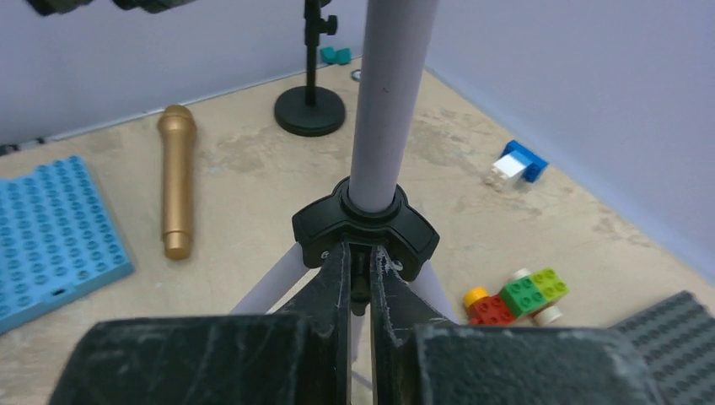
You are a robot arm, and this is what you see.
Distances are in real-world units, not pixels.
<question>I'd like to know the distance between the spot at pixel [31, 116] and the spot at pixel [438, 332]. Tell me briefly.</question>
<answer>Straight line: 27.1 inches.</answer>
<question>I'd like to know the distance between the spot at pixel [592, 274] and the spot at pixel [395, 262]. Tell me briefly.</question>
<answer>Straight line: 15.9 inches.</answer>
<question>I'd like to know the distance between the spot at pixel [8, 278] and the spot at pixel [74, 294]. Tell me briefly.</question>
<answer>Straight line: 2.4 inches.</answer>
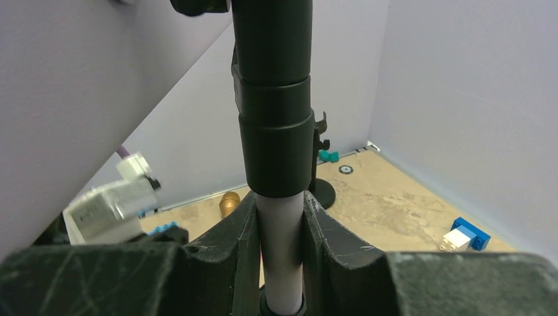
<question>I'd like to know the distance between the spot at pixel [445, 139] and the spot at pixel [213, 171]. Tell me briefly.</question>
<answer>Straight line: 22.7 inches.</answer>
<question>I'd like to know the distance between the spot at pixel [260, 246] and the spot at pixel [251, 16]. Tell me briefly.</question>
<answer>Straight line: 3.3 inches.</answer>
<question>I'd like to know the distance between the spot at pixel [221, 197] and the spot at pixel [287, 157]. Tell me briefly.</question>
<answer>Straight line: 25.5 inches.</answer>
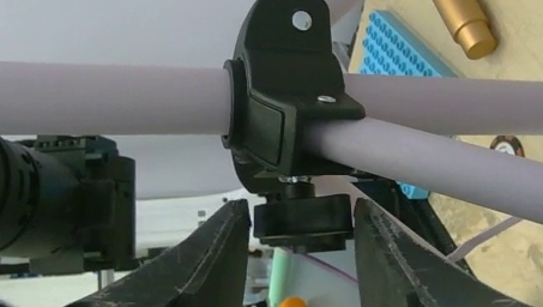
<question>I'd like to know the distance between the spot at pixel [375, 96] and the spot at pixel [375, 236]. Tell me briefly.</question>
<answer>Straight line: 2.2 inches.</answer>
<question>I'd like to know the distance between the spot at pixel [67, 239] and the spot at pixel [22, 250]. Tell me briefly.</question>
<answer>Straight line: 1.3 inches.</answer>
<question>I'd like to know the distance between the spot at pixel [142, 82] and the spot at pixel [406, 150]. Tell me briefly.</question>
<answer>Straight line: 2.8 inches.</answer>
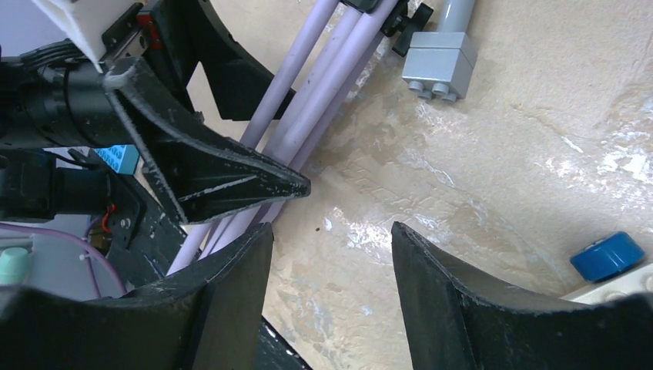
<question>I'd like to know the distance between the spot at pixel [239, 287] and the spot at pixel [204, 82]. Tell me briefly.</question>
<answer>Straight line: 13.4 inches.</answer>
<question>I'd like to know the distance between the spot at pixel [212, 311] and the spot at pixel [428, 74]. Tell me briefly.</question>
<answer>Straight line: 6.8 inches.</answer>
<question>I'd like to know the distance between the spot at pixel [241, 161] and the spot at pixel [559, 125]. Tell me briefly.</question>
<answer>Straight line: 7.0 inches.</answer>
